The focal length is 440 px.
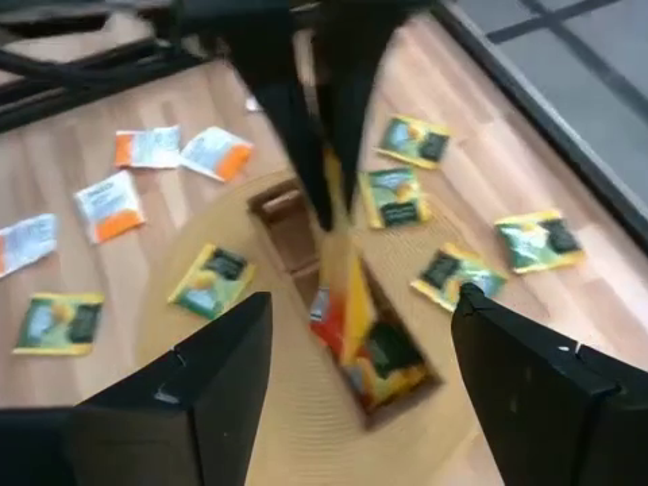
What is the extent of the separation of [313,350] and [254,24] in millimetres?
358

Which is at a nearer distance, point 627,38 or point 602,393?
point 602,393

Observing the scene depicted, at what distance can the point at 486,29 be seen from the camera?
74.08 inches

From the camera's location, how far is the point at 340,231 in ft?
0.488

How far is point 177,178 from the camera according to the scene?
21.32 inches

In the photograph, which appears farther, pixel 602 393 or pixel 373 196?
pixel 373 196

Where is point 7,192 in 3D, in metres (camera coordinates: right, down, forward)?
(-0.396, -0.063, 0.551)

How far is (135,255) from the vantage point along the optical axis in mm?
496

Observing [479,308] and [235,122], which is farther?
[235,122]

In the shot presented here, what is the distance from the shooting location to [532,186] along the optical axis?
1.646 ft

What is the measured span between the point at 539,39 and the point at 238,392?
7.105ft

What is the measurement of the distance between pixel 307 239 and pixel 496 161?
0.809ft

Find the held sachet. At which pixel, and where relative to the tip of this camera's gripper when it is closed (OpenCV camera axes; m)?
[348, 308], offset (-0.004, 0.004, 0.035)

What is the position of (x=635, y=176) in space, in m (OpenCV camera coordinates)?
(1.080, -0.231, 1.493)

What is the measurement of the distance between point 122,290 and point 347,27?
0.435m

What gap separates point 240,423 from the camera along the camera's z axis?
0.262ft

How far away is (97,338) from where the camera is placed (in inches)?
17.90

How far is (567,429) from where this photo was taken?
0.064m
